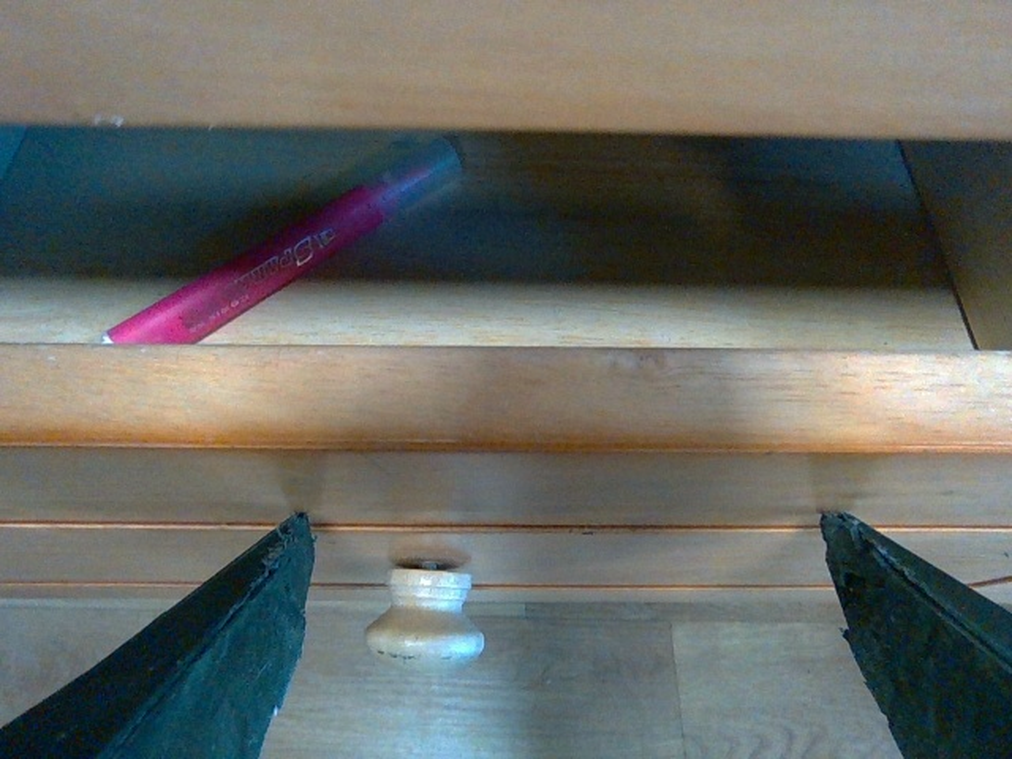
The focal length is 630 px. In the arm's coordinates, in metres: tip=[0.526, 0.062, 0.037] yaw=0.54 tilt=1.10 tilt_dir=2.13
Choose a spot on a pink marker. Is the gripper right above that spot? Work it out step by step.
Pink marker: at (201, 307)
Where the gripper would land: (556, 528)
Offset right in the image ~ -0.100 m
Offset up in the image ~ 0.083 m
Image right, in the arm's axes = (cos(yaw), sin(yaw)) = (cos(0.54), sin(0.54)) = (0.858, 0.514)
Image up, in the arm's axes = (-sin(yaw), cos(yaw)) = (-0.514, 0.858)
Move = offset right * image right + offset up * image up = -0.100 * (0.858, 0.514) + 0.083 * (-0.514, 0.858) = (-0.128, 0.020) m
Target = tip + move = (0.526, 0.062) + (-0.128, 0.020) = (0.398, 0.082) m
Distance to move = sqrt((-0.128)**2 + 0.020**2) = 0.130 m
Lined up (within 0.02 m)? 0.130 >= 0.02, so no
